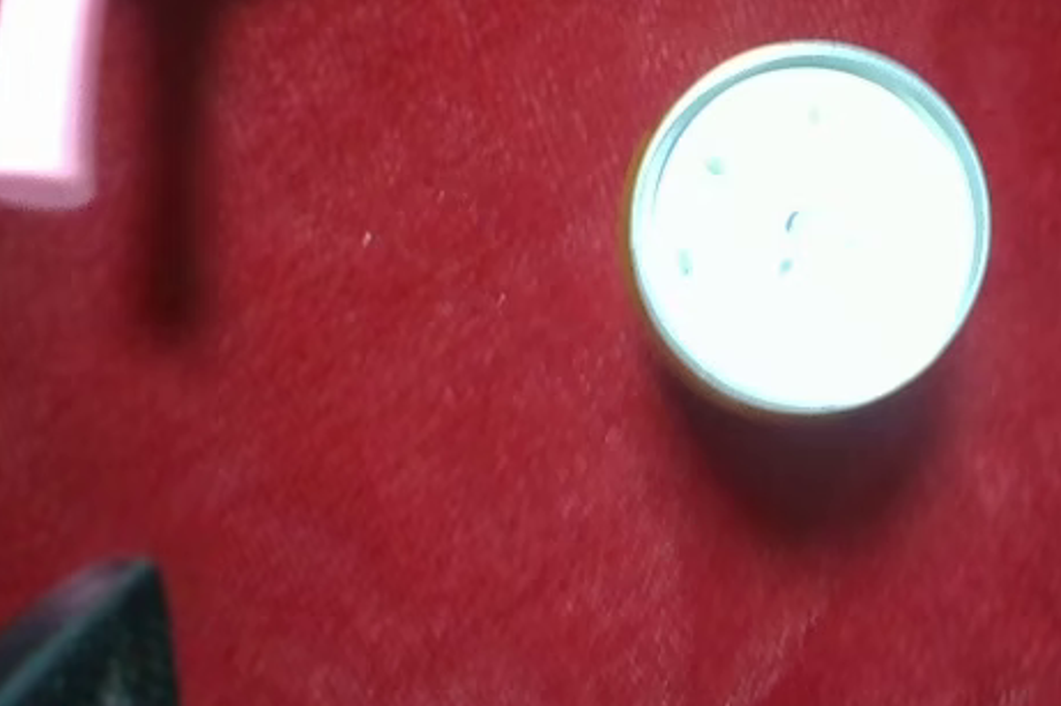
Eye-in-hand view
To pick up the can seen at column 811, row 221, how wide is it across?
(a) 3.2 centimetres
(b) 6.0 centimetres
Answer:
b
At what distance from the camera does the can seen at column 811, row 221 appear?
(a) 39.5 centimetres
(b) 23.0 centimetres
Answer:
b
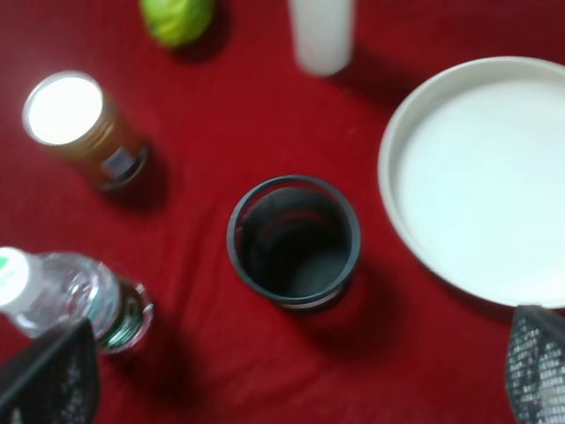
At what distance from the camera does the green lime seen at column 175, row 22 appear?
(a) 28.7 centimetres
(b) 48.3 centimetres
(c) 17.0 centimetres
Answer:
b
